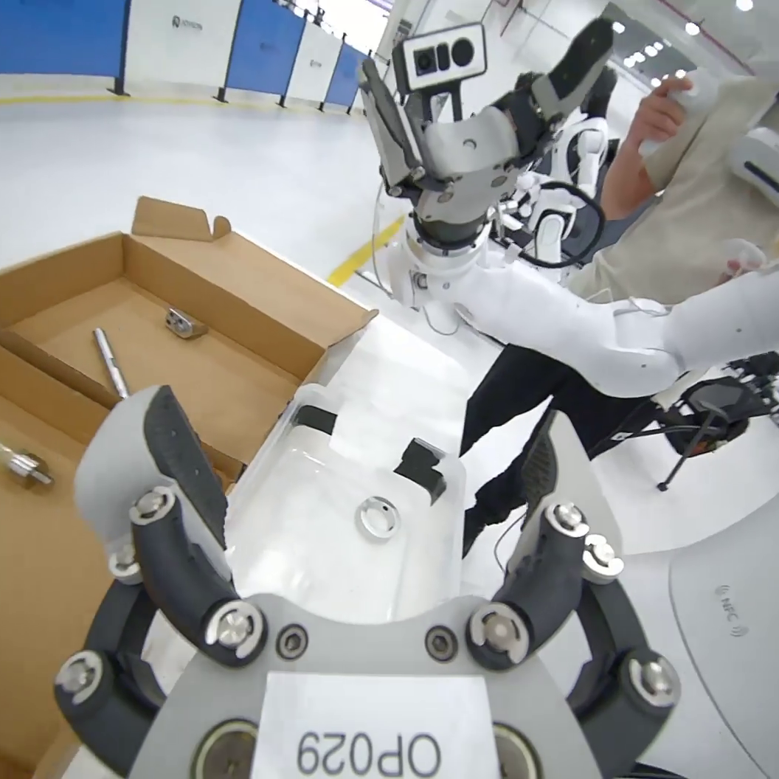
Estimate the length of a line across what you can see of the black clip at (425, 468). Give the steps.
Physical span ≈ 6.2 cm
Edge pixels: (404, 451), (446, 486)
Span in the image = √((446 - 404)² + (486 - 451)²) = 55 px
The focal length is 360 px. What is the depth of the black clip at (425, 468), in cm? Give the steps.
Depth = focal length · physical span / span in the image = 360 · 6.2 / 55 = 40.6 cm
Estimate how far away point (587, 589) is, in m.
0.075
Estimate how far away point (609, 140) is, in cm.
164.7
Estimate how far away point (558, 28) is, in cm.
490.2
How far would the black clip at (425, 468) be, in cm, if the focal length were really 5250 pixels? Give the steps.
Depth = focal length · physical span / span in the image = 5250 · 6.2 / 55 = 591.8 cm
